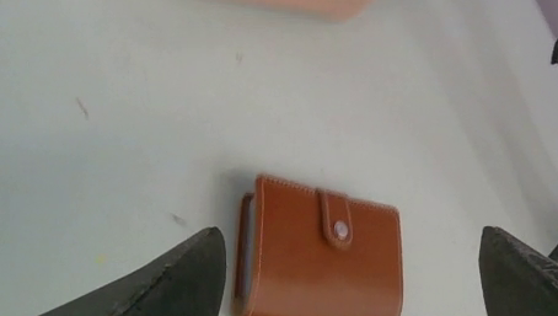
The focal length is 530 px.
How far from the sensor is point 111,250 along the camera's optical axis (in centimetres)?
25.4

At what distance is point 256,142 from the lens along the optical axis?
0.323 metres

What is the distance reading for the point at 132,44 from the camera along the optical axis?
30.0 centimetres

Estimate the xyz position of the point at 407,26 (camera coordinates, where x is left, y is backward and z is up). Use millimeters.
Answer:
(-115, -465, 118)

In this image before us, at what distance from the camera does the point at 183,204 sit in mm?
283

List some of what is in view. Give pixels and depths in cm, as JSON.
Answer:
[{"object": "card holder", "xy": [318, 271], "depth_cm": 28.4}]

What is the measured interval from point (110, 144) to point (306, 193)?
4.12 inches

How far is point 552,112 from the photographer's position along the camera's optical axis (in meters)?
0.584

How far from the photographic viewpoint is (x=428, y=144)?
0.422 meters

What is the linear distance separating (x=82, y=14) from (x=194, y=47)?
0.061m

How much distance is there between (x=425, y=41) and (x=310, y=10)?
14.7 cm

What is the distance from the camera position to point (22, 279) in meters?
0.231

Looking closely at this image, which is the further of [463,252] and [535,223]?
[535,223]

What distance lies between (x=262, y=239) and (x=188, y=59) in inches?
4.56

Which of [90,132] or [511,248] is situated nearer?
[511,248]

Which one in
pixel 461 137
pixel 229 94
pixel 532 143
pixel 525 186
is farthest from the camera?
pixel 532 143

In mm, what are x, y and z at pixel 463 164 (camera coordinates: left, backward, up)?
(-160, -440, -5)

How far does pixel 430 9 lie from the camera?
50.0 cm
